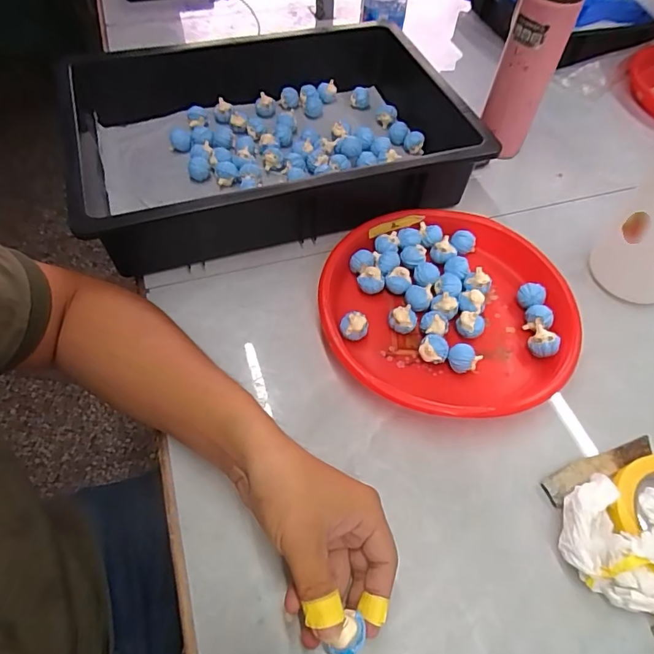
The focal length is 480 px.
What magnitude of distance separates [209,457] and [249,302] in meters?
0.184

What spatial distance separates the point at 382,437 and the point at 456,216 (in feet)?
0.901

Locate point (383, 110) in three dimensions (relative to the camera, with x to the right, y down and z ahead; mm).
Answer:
(78, -302, 662)

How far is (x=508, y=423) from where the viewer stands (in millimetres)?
426

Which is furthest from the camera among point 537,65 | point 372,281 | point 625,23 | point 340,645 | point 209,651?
point 625,23

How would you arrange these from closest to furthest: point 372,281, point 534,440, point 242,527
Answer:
1. point 242,527
2. point 534,440
3. point 372,281

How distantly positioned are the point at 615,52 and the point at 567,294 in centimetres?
53.9

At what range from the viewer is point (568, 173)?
63.6 cm

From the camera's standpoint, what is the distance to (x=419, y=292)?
484 mm

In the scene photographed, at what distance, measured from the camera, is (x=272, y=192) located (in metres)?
0.461

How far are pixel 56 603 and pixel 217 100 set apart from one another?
595 millimetres

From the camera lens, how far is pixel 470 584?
35.8cm

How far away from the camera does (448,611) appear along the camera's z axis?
0.348 m

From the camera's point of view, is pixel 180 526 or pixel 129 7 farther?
pixel 129 7

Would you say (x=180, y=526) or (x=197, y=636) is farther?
(x=180, y=526)

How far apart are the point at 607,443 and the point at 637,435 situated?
0.108 feet

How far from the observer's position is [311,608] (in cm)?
29.9

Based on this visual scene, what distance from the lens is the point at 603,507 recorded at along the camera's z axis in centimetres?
37.1

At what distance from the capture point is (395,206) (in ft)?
1.827

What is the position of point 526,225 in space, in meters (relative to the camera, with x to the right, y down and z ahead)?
(0.251, -0.128, 0.600)

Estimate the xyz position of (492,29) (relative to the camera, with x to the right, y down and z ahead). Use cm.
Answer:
(29.3, -52.7, 84.3)

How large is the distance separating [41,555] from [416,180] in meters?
0.501

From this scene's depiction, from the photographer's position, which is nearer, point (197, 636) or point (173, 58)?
point (197, 636)
